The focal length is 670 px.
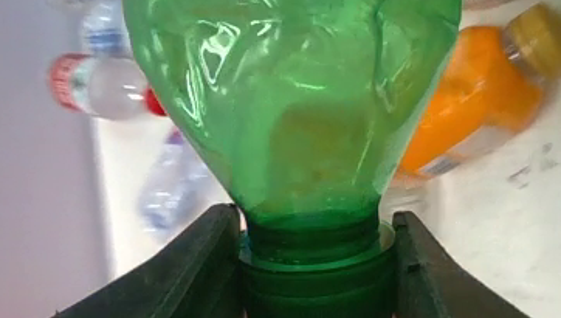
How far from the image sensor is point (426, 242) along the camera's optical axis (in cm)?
11.7

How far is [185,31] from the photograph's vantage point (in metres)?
0.10

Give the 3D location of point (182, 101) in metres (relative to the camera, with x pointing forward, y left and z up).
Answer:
(0.110, 0.015, 0.009)

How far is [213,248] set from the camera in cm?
11.6

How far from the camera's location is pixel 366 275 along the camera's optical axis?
0.12 metres

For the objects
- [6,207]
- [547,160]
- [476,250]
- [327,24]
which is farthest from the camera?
[6,207]

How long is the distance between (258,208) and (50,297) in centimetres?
72.3

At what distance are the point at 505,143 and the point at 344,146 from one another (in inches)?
12.32

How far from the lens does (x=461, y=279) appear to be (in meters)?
0.10

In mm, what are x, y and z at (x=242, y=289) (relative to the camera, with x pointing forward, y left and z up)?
(125, 7, -24)

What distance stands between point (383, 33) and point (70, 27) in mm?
775

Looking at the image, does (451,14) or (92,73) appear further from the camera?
(92,73)

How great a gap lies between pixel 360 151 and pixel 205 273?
31 millimetres

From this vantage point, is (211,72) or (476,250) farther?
(476,250)

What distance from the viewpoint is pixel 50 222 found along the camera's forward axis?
0.78 m

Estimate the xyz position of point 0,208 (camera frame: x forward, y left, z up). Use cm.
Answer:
(75.2, 29.9, -5.3)

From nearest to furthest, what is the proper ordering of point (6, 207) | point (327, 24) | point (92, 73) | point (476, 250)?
1. point (327, 24)
2. point (476, 250)
3. point (92, 73)
4. point (6, 207)

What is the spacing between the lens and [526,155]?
38.4 centimetres

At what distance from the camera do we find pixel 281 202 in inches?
4.40

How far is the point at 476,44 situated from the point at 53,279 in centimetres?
59.4

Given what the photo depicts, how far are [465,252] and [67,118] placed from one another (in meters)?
0.54

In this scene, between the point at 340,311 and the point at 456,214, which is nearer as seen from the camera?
the point at 340,311

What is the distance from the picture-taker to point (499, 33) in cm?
35.1
